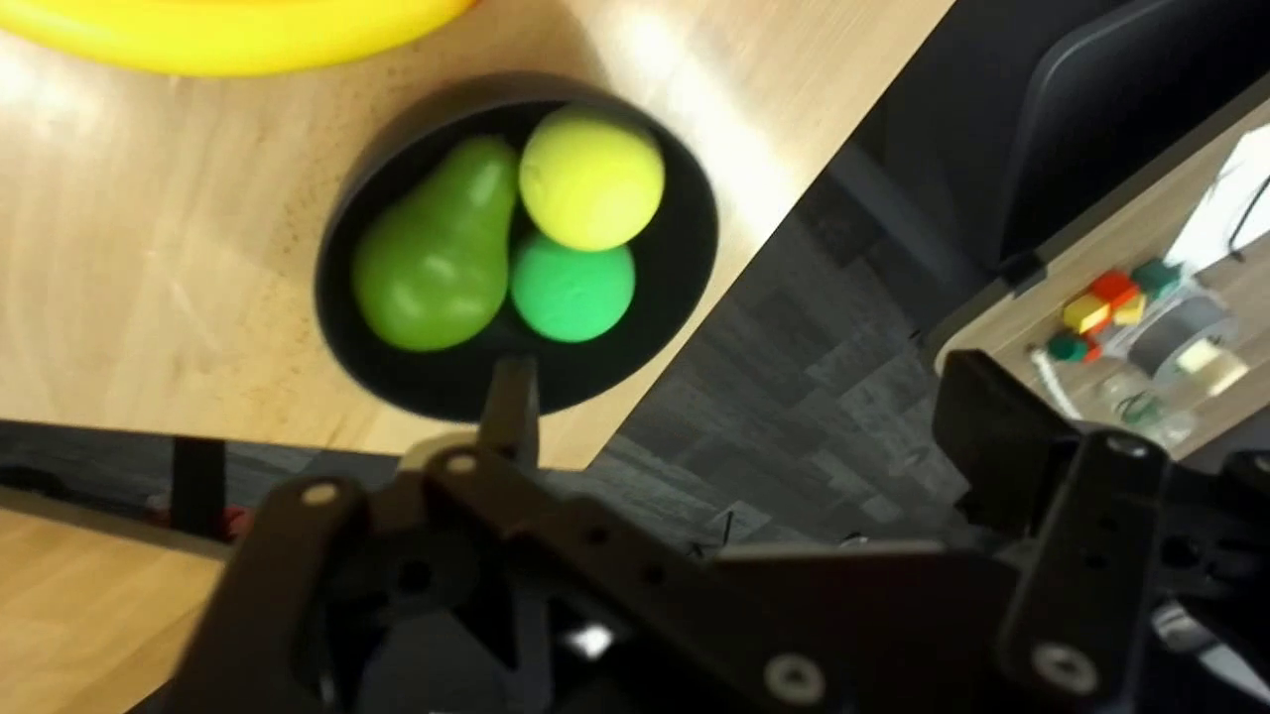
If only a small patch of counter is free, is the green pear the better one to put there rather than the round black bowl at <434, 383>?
yes
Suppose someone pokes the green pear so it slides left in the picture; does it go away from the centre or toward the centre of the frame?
away from the centre
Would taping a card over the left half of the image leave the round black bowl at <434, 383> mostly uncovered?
no
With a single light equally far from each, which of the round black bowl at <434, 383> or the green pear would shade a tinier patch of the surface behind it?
the green pear
